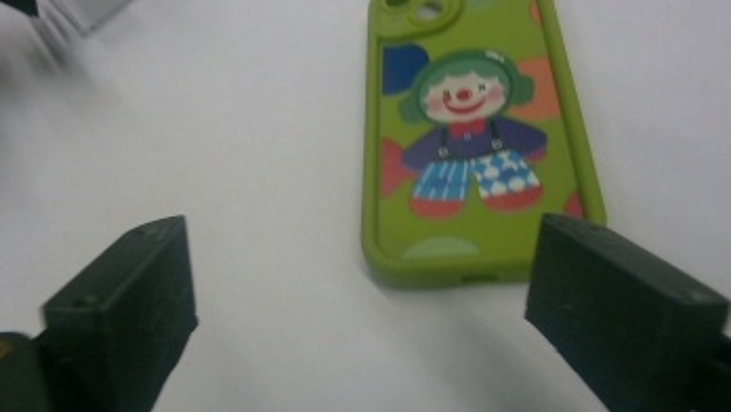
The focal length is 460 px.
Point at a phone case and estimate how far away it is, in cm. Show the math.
Pixel: (479, 158)
Edge pixels: (366, 142), (587, 142)
Apparent size = 587 − 366 = 221 px
True size ≈ 7.5 cm
Depth = focal length × true size / apparent size = 460 × 7.5 / 221 = 15.6 cm
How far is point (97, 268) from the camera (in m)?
0.078
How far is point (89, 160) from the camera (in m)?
0.247
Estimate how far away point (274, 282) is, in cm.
17.4
